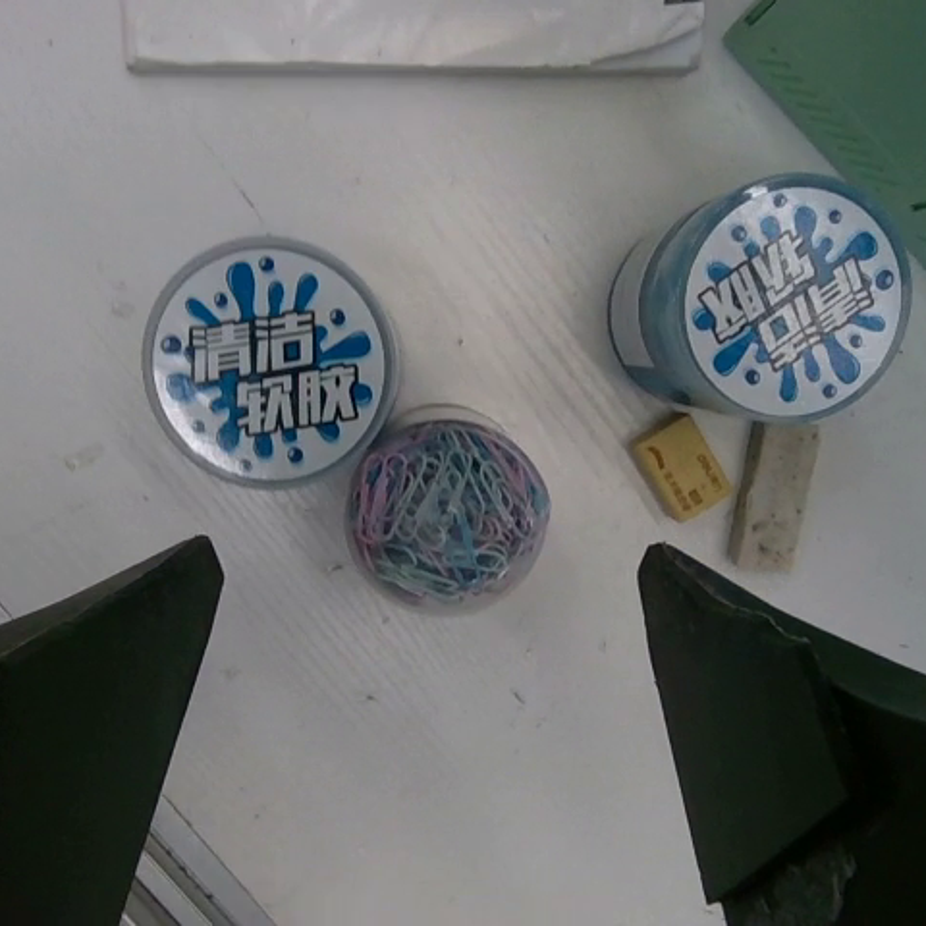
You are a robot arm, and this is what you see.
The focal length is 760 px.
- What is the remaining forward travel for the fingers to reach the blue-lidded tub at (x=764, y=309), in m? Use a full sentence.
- Only counting the approach direction, the blue-lidded tub at (x=764, y=309) is forward of the fingertip plane by 0.075 m.
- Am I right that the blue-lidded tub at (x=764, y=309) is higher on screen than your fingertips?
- Yes.
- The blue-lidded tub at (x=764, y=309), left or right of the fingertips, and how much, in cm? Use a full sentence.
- The sideways correction needed to align the end effector with the blue-lidded tub at (x=764, y=309) is 8.5 cm right.
